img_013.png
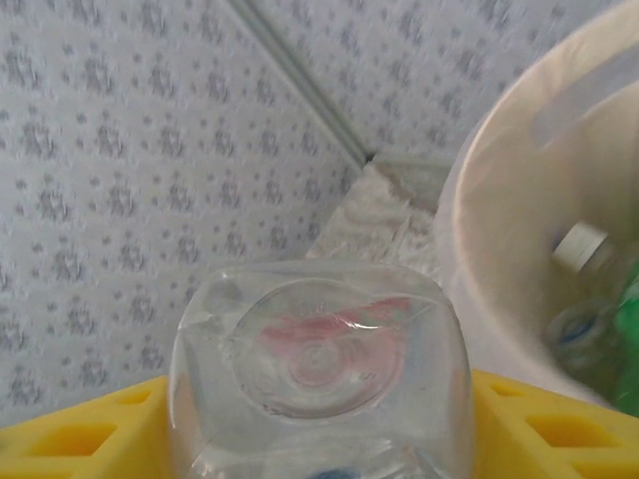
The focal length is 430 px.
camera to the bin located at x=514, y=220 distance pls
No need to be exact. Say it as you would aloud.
twenty-eight centimetres
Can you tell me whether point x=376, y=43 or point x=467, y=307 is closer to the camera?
point x=467, y=307
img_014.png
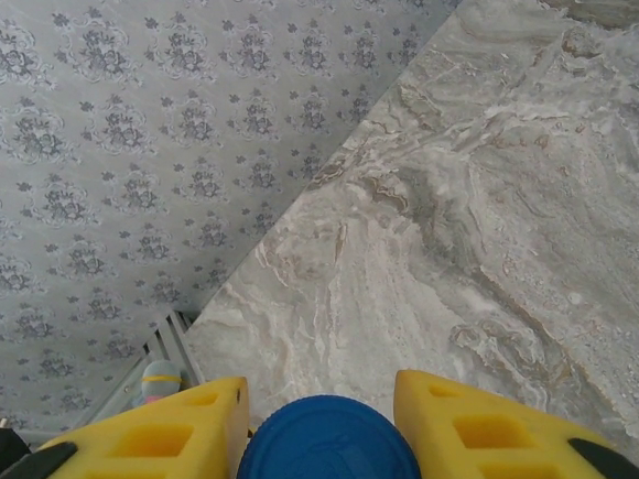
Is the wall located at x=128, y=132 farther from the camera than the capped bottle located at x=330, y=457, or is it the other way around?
the wall
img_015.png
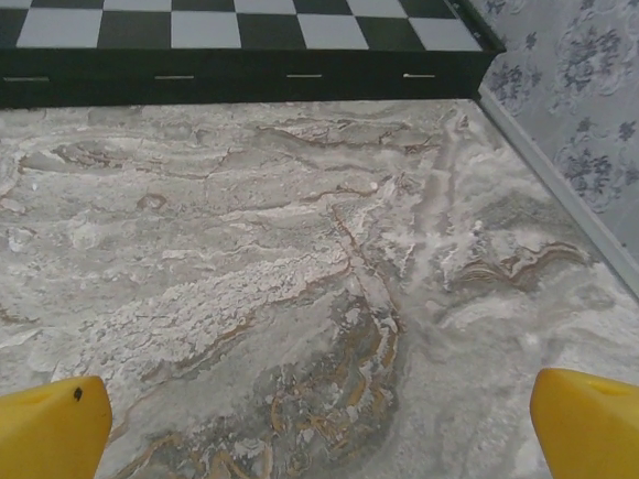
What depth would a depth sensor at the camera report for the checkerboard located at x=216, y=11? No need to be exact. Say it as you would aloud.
twenty-seven centimetres
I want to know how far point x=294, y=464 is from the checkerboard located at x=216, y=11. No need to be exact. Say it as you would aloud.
twenty-six centimetres
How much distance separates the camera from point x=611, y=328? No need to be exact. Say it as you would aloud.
twenty-two centimetres
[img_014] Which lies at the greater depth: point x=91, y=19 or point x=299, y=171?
point x=299, y=171
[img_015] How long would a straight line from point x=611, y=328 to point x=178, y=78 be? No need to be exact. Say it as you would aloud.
twenty-seven centimetres
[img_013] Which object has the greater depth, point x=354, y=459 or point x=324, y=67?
point x=324, y=67
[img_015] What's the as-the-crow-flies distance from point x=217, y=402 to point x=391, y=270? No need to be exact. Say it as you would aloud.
ten centimetres
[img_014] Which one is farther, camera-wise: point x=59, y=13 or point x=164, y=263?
point x=164, y=263
